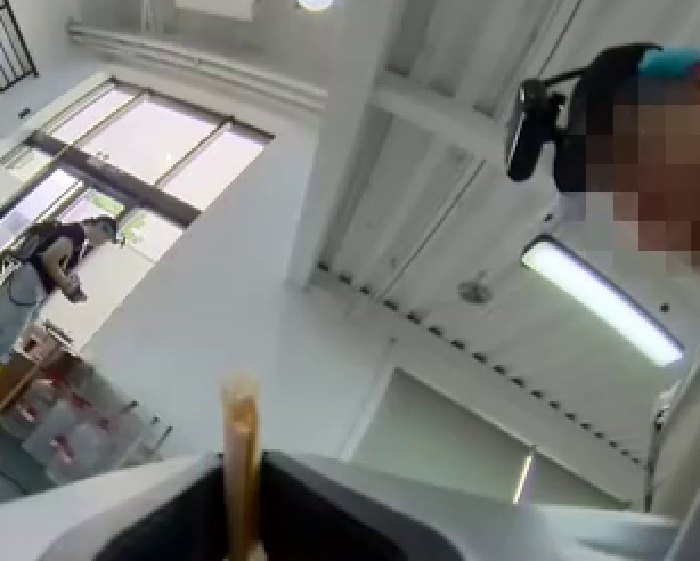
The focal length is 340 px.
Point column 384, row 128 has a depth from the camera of 1.94 m.
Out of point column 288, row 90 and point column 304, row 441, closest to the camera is point column 304, row 441.
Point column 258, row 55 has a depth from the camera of 4.49 m.
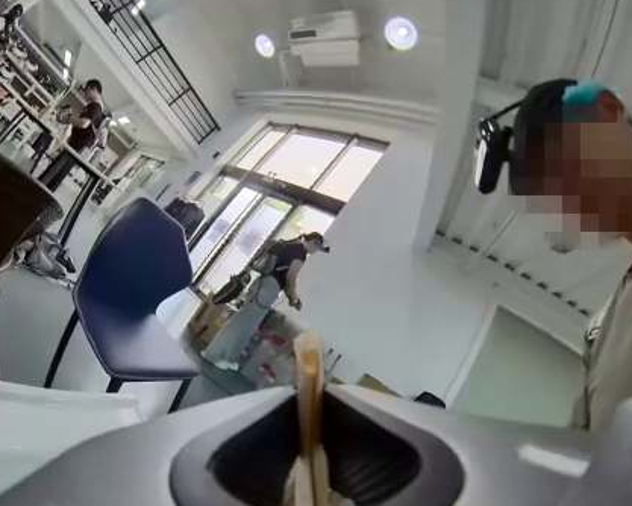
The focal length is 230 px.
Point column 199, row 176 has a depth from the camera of 4.88 m.
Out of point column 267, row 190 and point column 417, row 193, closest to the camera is point column 417, row 193.
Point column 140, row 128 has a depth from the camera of 5.17 m.
